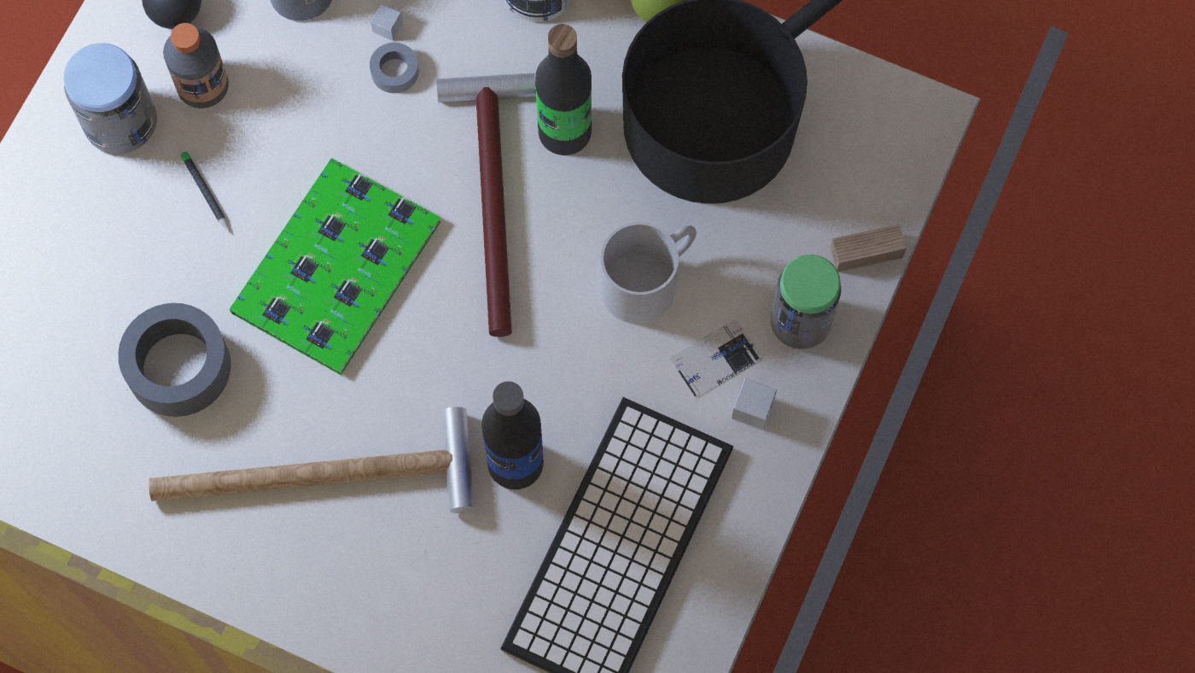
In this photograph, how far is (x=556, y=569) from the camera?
2365 mm

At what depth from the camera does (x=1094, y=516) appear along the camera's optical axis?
3.033m

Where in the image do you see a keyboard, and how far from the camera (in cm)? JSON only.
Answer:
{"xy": [618, 545], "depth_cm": 237.7}

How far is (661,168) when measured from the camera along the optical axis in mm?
2471

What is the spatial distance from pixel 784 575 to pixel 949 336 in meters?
0.410

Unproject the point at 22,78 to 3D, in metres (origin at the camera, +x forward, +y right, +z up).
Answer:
(3.244, -0.822, 0.369)

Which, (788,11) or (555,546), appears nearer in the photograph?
(555,546)

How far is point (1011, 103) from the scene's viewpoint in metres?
3.235

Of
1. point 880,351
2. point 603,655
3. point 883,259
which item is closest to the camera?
point 603,655

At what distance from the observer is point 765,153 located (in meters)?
2.422

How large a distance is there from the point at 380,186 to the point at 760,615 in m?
0.847

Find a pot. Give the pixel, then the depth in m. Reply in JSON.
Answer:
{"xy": [715, 96], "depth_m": 2.560}

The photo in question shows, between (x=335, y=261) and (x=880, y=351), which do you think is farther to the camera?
(x=880, y=351)

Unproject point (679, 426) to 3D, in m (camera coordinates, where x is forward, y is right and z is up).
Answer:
(2.420, 0.088, -0.096)

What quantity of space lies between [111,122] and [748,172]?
691 millimetres

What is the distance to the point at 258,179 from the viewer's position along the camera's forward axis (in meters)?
2.529

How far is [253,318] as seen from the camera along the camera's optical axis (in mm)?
2460

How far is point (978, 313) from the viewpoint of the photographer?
3129 millimetres

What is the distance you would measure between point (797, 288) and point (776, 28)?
0.311 meters
